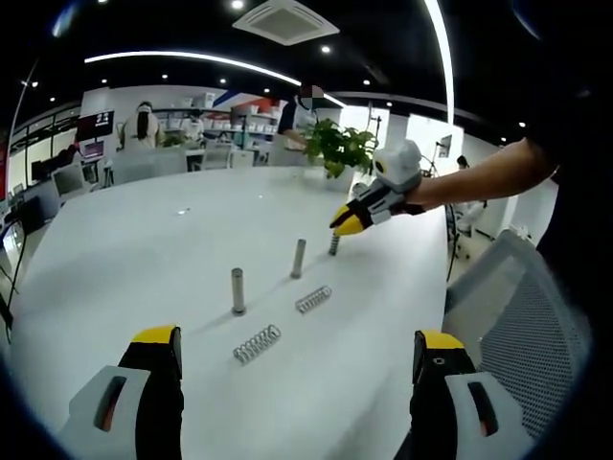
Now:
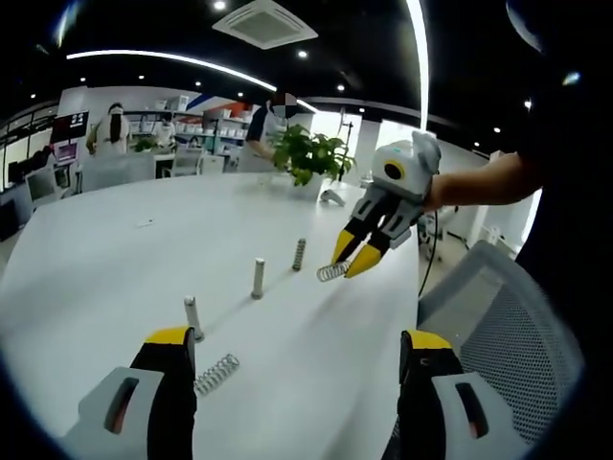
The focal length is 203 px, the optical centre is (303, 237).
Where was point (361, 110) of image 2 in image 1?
[389, 104]
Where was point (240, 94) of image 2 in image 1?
[267, 90]
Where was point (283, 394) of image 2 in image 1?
[320, 365]
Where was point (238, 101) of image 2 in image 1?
[264, 97]
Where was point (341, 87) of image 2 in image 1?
[367, 82]
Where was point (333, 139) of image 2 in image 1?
[364, 132]
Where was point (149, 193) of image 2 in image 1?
[183, 184]
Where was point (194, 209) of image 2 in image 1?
[230, 199]
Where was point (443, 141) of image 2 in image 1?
[472, 136]
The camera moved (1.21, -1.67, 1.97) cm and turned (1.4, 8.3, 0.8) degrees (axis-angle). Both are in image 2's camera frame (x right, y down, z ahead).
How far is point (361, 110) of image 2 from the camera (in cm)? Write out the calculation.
In image 1: (389, 104)
Lens distortion: too large to triangulate
Depth by eye ≈ 436.5 cm
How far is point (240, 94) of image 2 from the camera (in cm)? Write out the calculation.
In image 1: (267, 90)
Lens distortion: too large to triangulate
Depth by eye ≈ 412.3 cm
